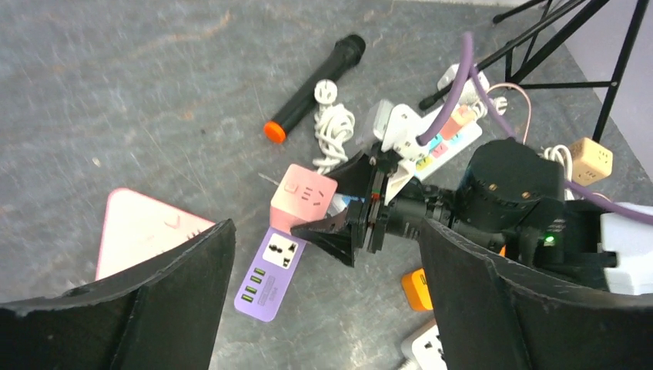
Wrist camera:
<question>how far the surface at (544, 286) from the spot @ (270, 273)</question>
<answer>33 cm.</answer>
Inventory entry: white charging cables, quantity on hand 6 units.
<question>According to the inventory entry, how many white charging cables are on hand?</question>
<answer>The inventory entry lists 6 units on hand.</answer>
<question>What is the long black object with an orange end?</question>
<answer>It appears to be a handheld microphone.</answer>
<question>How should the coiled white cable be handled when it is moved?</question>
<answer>It should be lifted gently by its coiled bundle, without pulling on it sharply, so that it does not tangle or become damaged.</answer>
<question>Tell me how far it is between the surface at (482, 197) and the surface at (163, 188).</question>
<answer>37 cm.</answer>
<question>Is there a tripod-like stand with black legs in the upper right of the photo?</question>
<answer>Yes, a stand with black legs is visible in the upper right.</answer>
